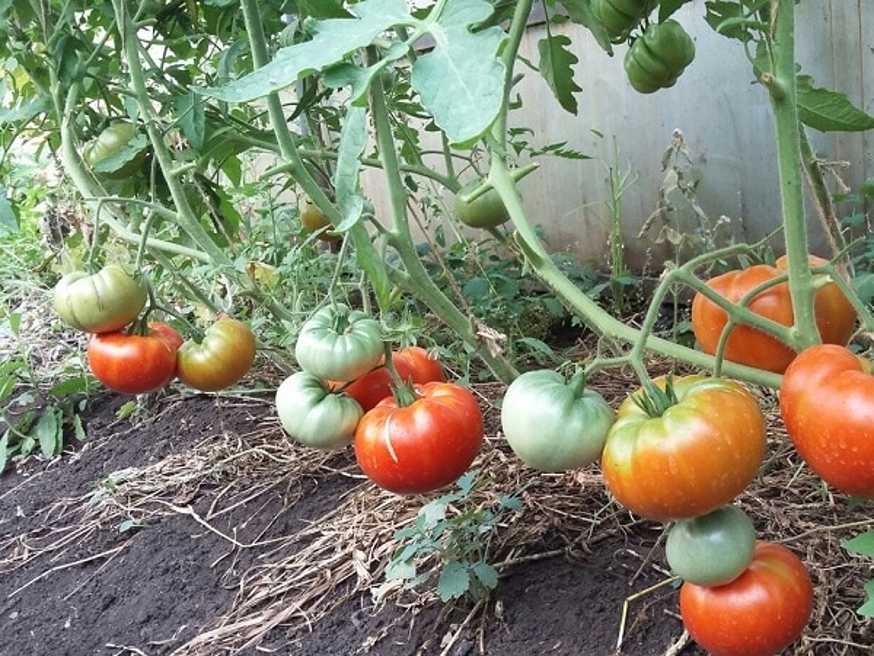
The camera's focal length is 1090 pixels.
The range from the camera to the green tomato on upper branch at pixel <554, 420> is 58.7 cm.
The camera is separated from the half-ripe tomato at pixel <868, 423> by 53.9 cm.
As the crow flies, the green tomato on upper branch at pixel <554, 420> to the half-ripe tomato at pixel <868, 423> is 16.4 cm.
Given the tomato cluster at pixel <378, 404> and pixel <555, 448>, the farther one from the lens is the tomato cluster at pixel <378, 404>.
